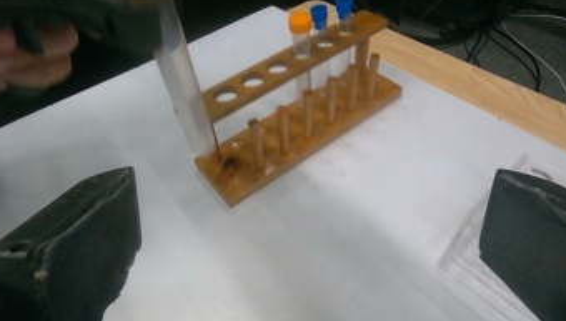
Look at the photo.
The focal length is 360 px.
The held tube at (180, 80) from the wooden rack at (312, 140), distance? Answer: Approx. 21.7cm
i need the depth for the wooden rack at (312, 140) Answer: Approx. 37.1cm
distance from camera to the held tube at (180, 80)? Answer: Approx. 16.9cm
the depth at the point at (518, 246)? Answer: Approx. 7.8cm
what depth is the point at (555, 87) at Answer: Approx. 135.2cm
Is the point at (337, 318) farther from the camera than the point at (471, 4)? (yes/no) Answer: No
